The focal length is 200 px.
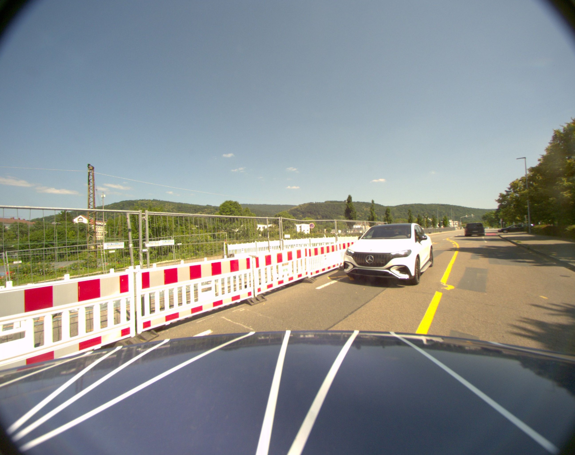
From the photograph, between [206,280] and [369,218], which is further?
[369,218]

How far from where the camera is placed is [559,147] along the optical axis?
1742cm

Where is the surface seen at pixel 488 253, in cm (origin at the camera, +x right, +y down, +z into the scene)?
(1110, 133, 1120)

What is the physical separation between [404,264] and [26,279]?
22266 mm

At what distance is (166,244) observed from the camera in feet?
59.6

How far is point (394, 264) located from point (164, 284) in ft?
16.6

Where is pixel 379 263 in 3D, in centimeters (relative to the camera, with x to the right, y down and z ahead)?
(240, 89, 535)

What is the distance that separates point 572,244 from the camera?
1230 cm

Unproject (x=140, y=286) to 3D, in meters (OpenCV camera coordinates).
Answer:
(-2.18, 0.83, 2.96)

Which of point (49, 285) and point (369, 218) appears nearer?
point (49, 285)

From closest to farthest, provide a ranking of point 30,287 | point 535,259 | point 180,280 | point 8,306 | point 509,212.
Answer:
point 8,306 → point 180,280 → point 535,259 → point 30,287 → point 509,212

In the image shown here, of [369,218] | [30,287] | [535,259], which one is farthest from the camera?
[369,218]

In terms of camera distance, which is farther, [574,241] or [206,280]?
[574,241]

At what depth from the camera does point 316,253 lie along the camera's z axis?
6.56 metres

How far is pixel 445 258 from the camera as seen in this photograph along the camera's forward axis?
1010 centimetres

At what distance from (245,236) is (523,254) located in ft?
66.4

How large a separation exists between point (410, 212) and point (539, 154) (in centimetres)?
2731

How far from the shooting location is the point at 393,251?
5.43 metres

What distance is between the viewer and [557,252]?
32.5ft

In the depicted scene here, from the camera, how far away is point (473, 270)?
7.24m

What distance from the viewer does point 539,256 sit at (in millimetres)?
9777

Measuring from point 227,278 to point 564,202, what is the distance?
26518mm

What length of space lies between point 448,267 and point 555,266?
385 cm
